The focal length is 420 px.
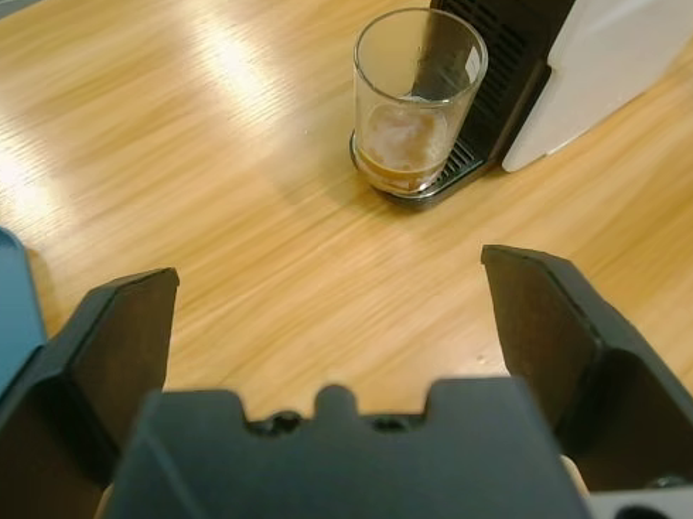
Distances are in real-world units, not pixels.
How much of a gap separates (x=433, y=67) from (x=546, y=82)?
0.221ft

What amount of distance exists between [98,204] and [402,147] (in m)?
0.232

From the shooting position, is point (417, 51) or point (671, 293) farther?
point (671, 293)

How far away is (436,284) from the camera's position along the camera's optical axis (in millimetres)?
300

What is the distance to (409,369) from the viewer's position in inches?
10.73

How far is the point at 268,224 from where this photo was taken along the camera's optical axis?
12.49 inches

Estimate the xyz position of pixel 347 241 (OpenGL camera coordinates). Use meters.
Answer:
(0.000, 0.013, -0.313)

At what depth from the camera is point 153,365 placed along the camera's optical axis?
102 millimetres

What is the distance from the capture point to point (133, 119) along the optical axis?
1.168ft

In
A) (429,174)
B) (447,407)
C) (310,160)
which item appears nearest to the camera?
(447,407)

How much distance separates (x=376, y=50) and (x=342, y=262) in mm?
134

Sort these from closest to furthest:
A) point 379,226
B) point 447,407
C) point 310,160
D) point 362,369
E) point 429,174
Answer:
point 447,407
point 362,369
point 429,174
point 379,226
point 310,160

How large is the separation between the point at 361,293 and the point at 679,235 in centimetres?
24.3

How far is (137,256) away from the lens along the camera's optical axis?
0.989 feet

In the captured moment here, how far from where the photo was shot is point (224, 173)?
13.23 inches

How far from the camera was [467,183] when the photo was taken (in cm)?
32.8

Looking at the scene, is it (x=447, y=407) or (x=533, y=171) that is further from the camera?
(x=533, y=171)

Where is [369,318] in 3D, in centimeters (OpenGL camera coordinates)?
(1.6, -4.1, -28.7)

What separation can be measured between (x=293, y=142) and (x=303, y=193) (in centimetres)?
5.0

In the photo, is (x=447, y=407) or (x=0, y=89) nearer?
(x=447, y=407)

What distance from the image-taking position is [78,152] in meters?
0.340

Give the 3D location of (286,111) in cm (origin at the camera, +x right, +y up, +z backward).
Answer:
(-5.1, 12.4, -36.5)

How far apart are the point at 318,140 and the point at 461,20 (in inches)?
5.49
